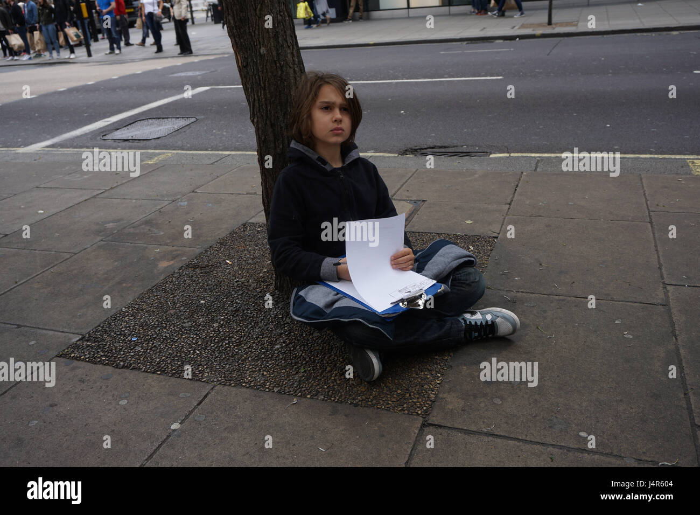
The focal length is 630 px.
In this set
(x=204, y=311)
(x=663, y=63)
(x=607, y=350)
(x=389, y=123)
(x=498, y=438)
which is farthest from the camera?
(x=663, y=63)

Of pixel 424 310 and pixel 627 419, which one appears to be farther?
pixel 424 310

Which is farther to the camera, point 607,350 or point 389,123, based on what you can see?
point 389,123

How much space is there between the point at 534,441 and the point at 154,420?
1635 millimetres

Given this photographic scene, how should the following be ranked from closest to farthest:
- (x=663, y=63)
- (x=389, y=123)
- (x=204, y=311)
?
(x=204, y=311) → (x=389, y=123) → (x=663, y=63)

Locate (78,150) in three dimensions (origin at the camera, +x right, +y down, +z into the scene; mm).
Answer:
(-3647, -1438, 8422)

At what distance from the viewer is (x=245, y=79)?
3578 mm

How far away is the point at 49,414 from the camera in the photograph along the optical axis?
2.88m

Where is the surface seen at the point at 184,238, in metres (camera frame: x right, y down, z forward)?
(-1.32, -0.15, 4.99)

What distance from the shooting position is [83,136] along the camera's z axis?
9211 millimetres

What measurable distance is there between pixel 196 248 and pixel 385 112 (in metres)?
4.87

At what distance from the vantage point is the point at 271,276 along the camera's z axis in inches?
165

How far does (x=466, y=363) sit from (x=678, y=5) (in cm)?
1862

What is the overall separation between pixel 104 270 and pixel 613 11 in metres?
17.8

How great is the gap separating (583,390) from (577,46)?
11.9 m

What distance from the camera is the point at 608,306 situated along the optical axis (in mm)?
3471

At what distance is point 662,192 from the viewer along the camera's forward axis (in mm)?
5184

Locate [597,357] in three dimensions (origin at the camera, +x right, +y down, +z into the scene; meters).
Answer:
(1.20, 0.48, 3.03)

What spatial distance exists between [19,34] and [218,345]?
24.4m

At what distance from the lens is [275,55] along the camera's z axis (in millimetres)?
3469

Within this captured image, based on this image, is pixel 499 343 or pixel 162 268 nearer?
pixel 499 343

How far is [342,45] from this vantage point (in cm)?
1686

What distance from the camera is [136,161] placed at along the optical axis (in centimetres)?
761
